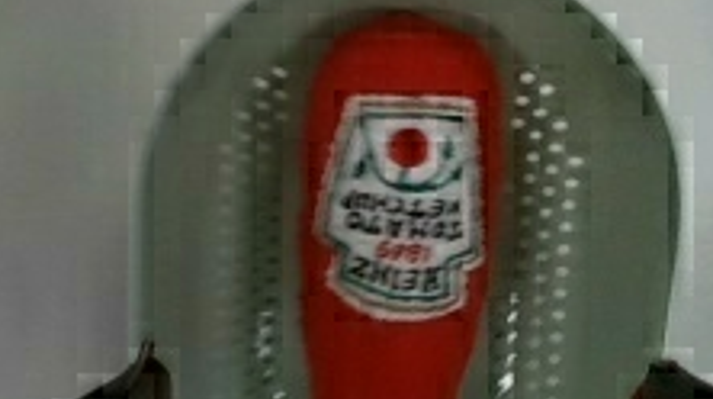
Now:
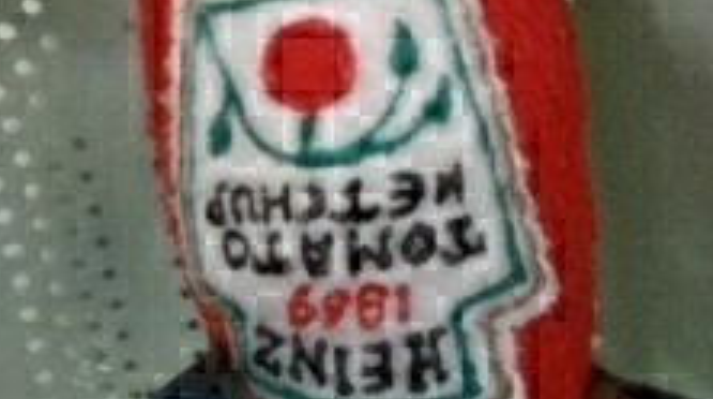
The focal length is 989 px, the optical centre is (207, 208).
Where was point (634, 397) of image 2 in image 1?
on the gripper
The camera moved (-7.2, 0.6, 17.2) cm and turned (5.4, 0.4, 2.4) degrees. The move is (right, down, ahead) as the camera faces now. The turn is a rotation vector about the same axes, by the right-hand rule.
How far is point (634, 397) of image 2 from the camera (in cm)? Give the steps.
Match in image 1: it moves with the camera, so can't triangulate
Estimated depth ~ 14.4 cm
